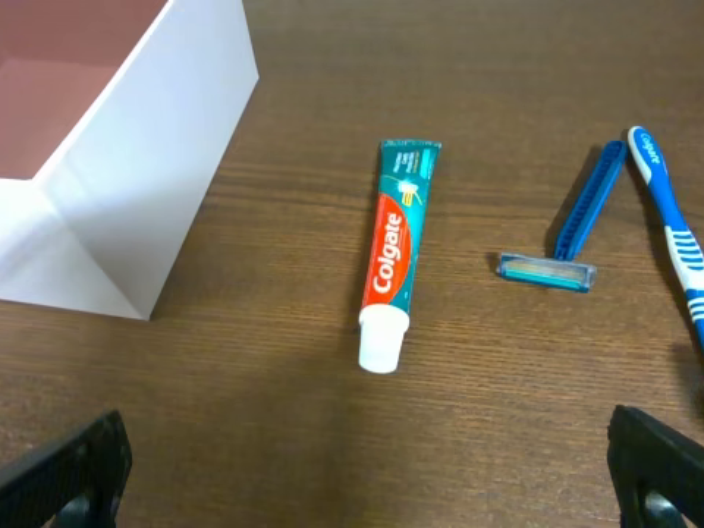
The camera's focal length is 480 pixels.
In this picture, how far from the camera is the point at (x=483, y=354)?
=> 8.2 in.
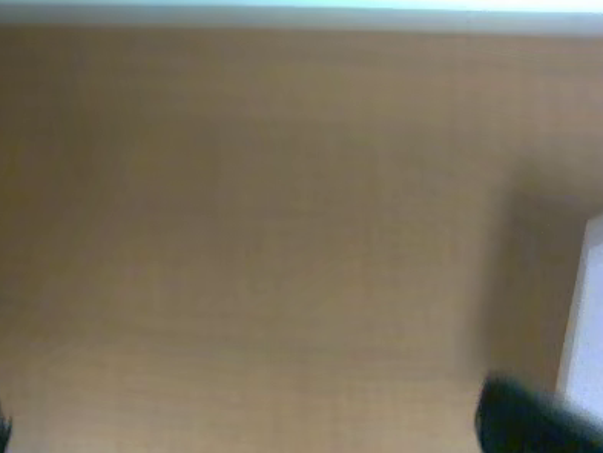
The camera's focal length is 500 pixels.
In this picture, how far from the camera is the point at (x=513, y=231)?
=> 19.7 in.
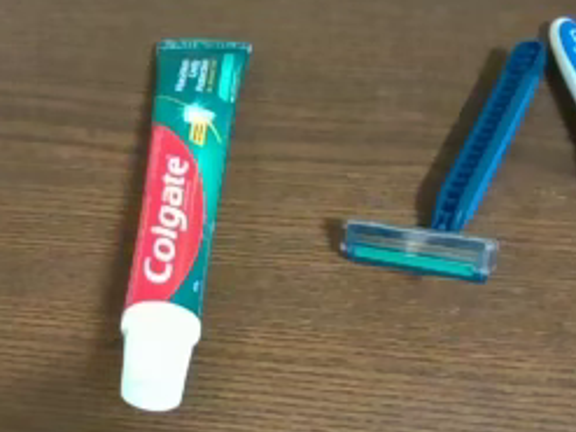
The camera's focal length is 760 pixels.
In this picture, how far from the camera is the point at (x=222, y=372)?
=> 8.3 in.
